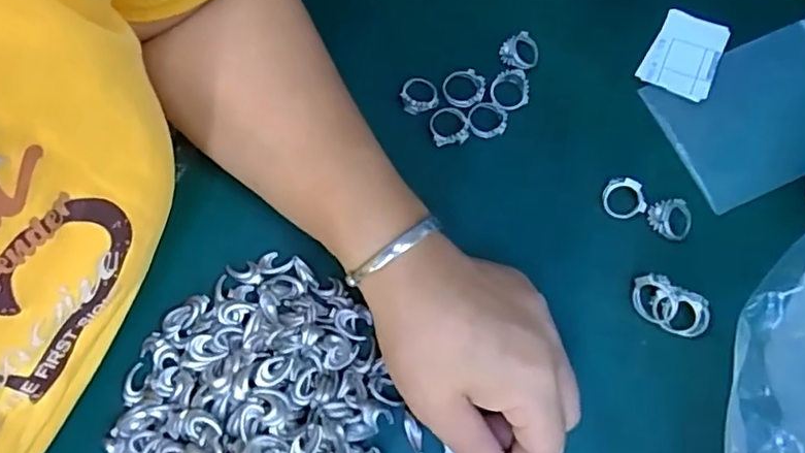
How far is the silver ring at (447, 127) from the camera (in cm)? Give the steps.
Endpoints: (428, 127), (468, 127)
Actual size ≈ 2.3 cm
Apparent size = 468 - 428 = 40 px
Focal length ≈ 600 px
Distance from the camera = focal length × actual size / apparent size = 600 × 2.3 / 40 = 34.5 cm
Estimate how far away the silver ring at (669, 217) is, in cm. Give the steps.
Endpoints: (646, 219), (692, 219)
Actual size ≈ 2.4 cm
Apparent size = 692 - 646 = 46 px
Distance from the camera = focal length × actual size / apparent size = 600 × 2.4 / 46 = 31.3 cm
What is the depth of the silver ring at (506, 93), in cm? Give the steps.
Endpoints: (509, 69), (509, 112)
Actual size ≈ 2.5 cm
Apparent size = 112 - 69 = 43 px
Distance from the camera = focal length × actual size / apparent size = 600 × 2.5 / 43 = 34.9 cm
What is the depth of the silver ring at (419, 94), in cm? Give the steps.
Endpoints: (399, 96), (439, 96)
Actual size ≈ 2.3 cm
Apparent size = 439 - 399 = 40 px
Distance from the camera = focal length × actual size / apparent size = 600 × 2.3 / 40 = 34.5 cm
